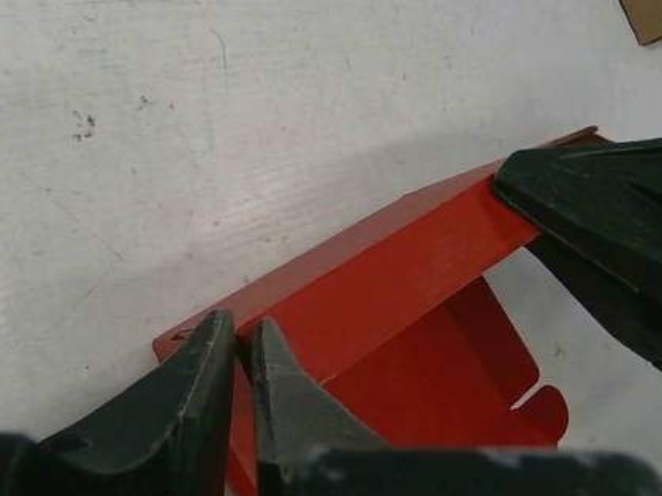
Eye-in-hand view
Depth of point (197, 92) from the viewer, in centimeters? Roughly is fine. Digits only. 25
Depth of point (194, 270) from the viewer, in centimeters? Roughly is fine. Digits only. 23
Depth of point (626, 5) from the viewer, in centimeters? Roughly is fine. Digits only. 48
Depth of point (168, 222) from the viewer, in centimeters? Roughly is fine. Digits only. 23
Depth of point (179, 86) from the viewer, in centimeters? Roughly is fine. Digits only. 24
